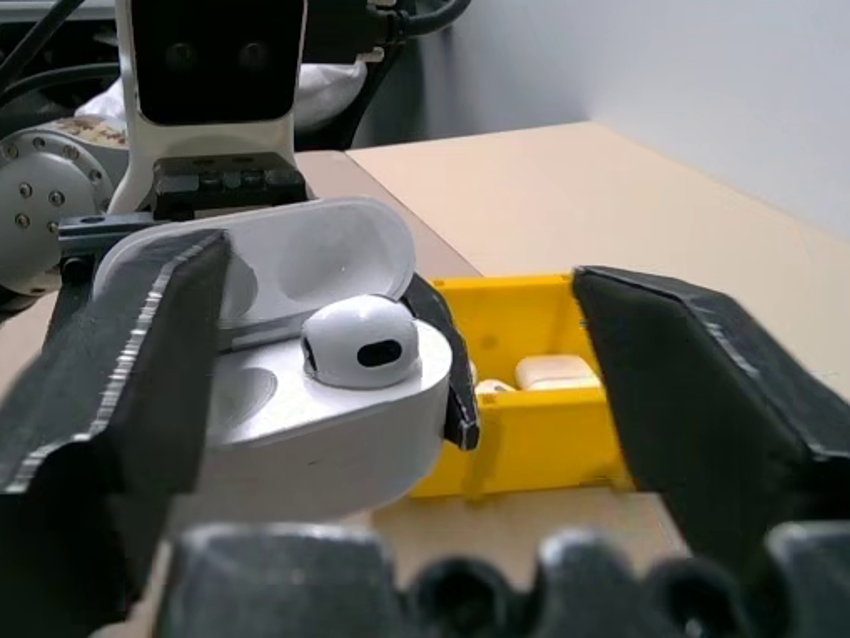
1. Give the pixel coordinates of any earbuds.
[358, 344]
